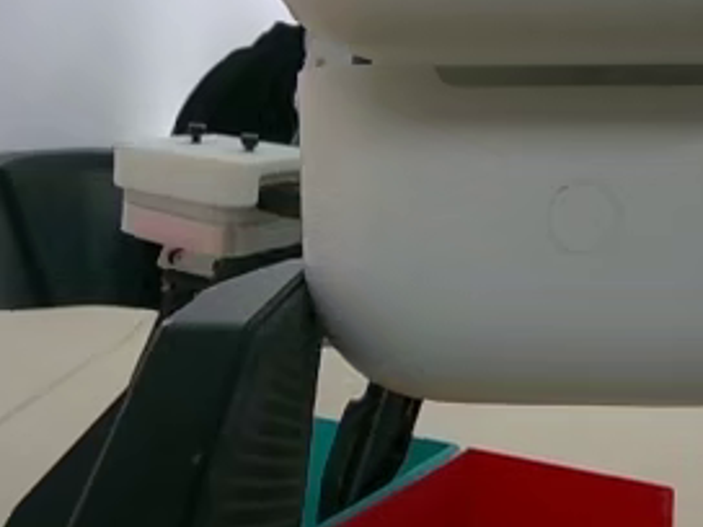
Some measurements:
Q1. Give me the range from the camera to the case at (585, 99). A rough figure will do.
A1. It's roughly 8 centimeters from the lens.

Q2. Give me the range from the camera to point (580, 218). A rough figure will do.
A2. It's roughly 9 centimeters from the lens.

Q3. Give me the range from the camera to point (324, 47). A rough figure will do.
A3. It's roughly 9 centimeters from the lens.

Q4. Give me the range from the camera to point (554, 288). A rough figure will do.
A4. It's roughly 9 centimeters from the lens.

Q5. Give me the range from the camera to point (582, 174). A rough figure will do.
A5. It's roughly 9 centimeters from the lens.

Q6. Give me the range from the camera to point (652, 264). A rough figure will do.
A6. It's roughly 8 centimeters from the lens.

